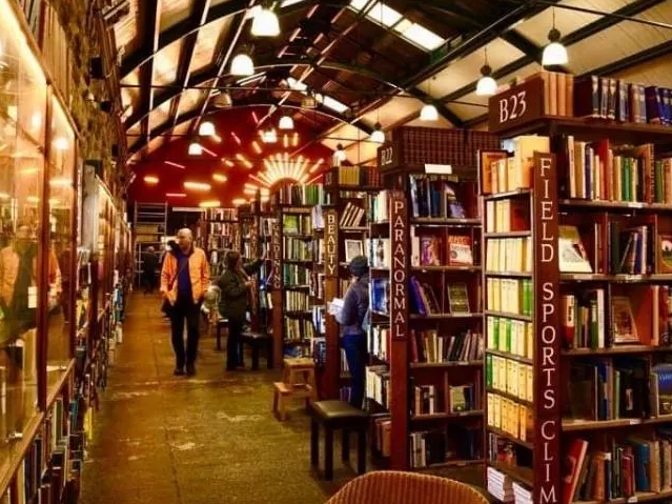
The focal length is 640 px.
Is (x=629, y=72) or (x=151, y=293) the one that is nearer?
(x=629, y=72)

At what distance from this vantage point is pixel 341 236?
7.09m

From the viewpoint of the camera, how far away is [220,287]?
9.17 metres

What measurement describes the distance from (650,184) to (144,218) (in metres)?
18.9

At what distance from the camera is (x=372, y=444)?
569 centimetres

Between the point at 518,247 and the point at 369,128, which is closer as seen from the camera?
the point at 518,247

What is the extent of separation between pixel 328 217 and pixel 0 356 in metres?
4.97

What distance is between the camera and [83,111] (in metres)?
5.23

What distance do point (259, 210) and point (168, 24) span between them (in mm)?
3409

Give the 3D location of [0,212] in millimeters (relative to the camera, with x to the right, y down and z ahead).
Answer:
(-1157, -138, 2207)

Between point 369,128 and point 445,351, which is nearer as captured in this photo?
point 445,351

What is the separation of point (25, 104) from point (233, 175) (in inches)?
750

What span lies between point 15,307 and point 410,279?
3285 mm

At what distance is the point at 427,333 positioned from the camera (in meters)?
5.34

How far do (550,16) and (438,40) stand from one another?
2.70m

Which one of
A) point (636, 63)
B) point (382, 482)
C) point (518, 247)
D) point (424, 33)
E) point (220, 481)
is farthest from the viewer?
point (424, 33)

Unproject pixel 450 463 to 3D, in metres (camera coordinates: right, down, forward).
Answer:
(0.96, 1.77, 5.48)

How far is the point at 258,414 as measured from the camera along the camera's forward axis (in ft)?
22.4

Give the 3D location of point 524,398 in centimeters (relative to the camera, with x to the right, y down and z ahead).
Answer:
(106, 82, 368)

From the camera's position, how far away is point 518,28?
10.4 meters

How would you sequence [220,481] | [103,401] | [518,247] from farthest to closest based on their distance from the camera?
[103,401] → [220,481] → [518,247]

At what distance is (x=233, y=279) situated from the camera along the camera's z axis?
358 inches

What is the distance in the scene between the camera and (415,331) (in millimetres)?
5307
